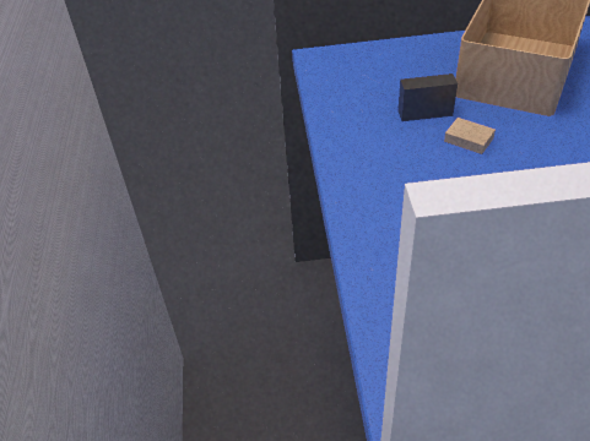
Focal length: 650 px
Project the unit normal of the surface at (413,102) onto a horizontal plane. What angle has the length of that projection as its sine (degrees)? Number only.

90

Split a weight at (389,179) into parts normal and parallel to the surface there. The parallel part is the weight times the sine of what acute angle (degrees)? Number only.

0

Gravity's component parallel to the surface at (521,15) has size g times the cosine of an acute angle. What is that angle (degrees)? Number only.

0

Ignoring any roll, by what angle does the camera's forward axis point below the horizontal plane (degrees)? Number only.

45

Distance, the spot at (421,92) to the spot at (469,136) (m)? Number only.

0.09

